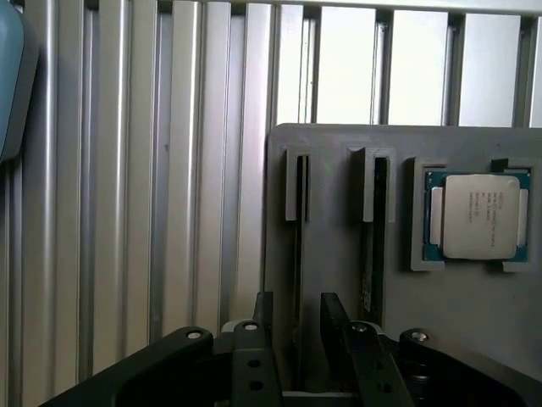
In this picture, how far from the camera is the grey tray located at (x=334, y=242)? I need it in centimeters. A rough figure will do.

18 centimeters

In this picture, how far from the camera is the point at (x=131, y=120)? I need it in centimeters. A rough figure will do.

19 centimeters

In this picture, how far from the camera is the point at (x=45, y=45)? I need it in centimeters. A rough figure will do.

18 centimeters

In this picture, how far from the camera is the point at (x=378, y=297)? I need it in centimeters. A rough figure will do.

16 centimeters

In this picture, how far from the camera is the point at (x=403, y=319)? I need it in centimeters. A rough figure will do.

18 centimeters

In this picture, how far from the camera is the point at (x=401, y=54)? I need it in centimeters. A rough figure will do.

18 centimeters

